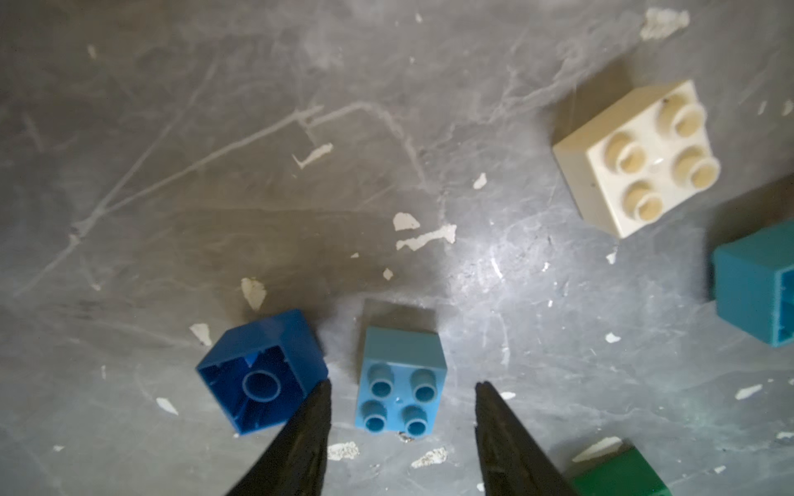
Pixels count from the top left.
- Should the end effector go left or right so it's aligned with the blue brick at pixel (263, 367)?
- Left
